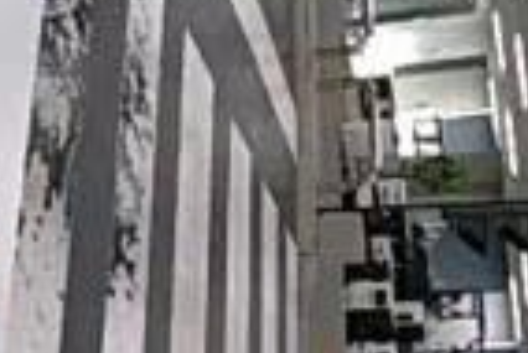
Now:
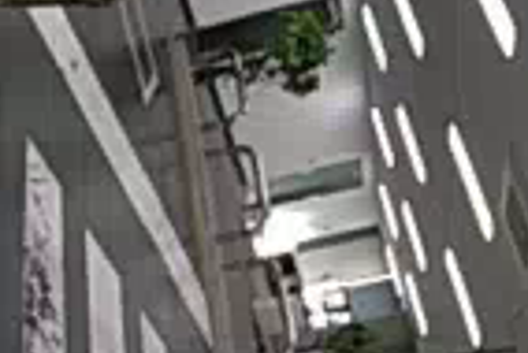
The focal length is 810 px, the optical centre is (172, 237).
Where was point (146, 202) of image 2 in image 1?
[248, 8]
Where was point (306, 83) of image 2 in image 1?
out of view
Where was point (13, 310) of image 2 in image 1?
[111, 102]
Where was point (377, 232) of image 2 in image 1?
[483, 63]
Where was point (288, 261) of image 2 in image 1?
[384, 84]
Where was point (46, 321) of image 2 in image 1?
[140, 116]
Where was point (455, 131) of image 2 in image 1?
out of view
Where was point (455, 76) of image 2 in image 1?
out of view
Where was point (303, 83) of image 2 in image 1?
out of view
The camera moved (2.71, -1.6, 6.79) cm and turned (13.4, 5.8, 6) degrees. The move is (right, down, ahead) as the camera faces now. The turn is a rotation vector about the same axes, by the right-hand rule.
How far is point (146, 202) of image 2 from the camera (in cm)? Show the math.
Match in image 1: (248, 8)
Lens distortion: small
With the camera's turn undone = (248, 8) rotated by (-13.4, -5.8, -6) degrees = (151, 201)
Disparity in x = 151 - 146 = 5 px, too small to triangulate
Estimated depth ≈ 583.7 cm
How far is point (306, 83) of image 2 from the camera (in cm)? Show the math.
Match in image 1: out of view, so can't triangulate
Estimated depth ≈ 957.5 cm
